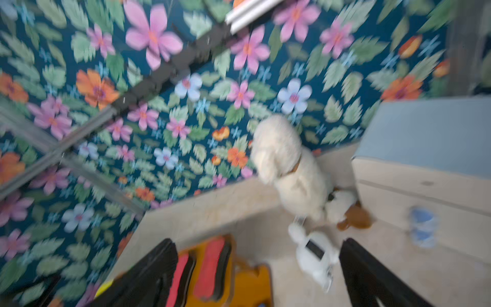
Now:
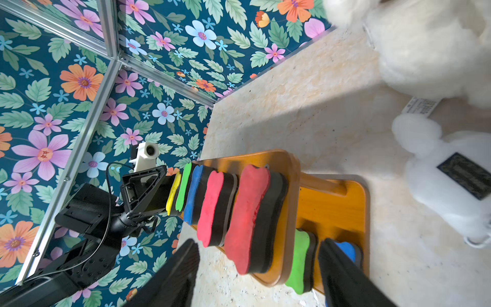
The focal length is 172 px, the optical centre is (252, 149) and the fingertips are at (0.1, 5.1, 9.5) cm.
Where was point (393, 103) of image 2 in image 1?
[287, 219]
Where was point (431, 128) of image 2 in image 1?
[302, 229]
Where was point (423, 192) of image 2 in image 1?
[302, 261]
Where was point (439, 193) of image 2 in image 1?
[308, 260]
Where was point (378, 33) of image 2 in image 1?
[277, 186]
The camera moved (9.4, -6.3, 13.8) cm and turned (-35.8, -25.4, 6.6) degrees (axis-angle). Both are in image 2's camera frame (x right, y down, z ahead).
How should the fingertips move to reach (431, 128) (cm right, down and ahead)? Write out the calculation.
Match in image 1: (302, 229)
Lens distortion: small
Without the rotation = (302, 229) rotated by (35.8, 25.4, -6.6) degrees = (402, 107)
Shift in x = 402 - 431 = -29 px
Pixels from centre = 402 - 252 = 150 px
Depth = (focal length * move right - pixels from centre * move ahead) / shift = (172 * 9.4 - 150 * 13.8) / (-29) = (1616.8 - 2070) / (-29) = -453.2 / (-29) = 15.6 cm
Right of the camera = (x - centre x) * depth / focal length = (431 - 252) * 15.6 / 172 = 16.2 cm
Down from the camera = (y - centre y) * depth / focal length = (128 - 149) * 15.6 / 172 = -1.9 cm
Offset = (right, down, depth) - fingertips = (16.2, -1.9, 15.6) - (0.1, 5.1, 9.5) = (16.1, -7.0, 6.1) cm
Between the fingers? no
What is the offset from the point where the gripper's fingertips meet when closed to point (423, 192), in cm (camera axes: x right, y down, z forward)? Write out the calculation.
Match in image 1: (302, 261)
Lens distortion: small, but non-square pixels can throw off triangulation
Estimated depth ~ 15.2 cm
Right of the camera ~ 15.1 cm
Down from the camera ~ 3.6 cm
Offset = (right, down, depth) - fingertips = (15.1, 3.6, 15.2) - (0.1, 5.1, 9.5) = (15.0, -1.5, 5.7) cm
Between the fingers? no
